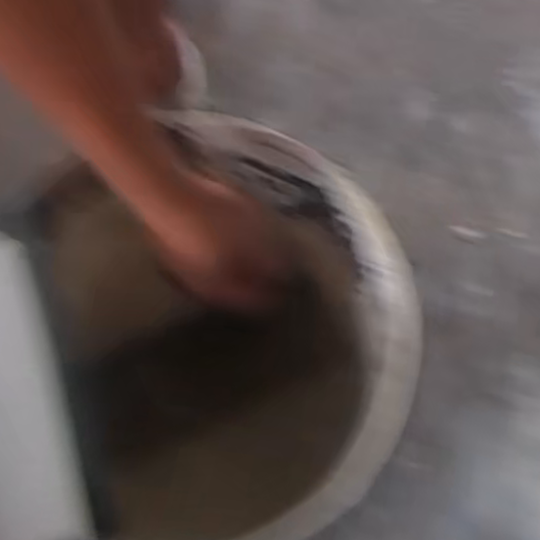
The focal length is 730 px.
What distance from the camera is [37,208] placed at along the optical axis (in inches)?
20.74

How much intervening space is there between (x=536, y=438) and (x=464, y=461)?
0.257 feet

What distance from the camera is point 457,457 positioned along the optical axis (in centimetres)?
78.2

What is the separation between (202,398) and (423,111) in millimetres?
514

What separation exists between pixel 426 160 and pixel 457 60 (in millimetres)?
171

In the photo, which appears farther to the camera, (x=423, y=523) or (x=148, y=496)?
(x=423, y=523)

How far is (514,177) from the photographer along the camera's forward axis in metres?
0.88

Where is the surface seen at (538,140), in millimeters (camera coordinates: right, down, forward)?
(334, -162, 900)

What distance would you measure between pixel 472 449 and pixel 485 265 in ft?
0.67

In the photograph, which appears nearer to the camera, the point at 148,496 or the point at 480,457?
the point at 148,496

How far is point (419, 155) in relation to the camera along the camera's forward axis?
35.95 inches

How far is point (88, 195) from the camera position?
0.57 m

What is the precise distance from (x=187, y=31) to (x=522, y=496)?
68.0cm

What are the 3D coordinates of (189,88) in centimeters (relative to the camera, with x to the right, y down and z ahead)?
(-10.0, -22.6, 89.1)

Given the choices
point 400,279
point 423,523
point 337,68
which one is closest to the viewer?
point 400,279

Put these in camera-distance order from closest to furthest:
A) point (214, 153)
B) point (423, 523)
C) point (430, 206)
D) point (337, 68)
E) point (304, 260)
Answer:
1. point (214, 153)
2. point (304, 260)
3. point (423, 523)
4. point (430, 206)
5. point (337, 68)

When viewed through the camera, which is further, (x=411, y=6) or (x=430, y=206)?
(x=411, y=6)

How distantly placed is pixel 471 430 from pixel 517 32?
0.55 m

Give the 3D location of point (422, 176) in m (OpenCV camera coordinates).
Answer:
(0.188, -0.116, 0.899)

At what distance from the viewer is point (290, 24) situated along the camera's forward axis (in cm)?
99.3

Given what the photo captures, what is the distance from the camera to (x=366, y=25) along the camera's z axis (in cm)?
99.9

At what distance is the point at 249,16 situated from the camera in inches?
39.02

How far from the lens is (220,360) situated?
641 millimetres
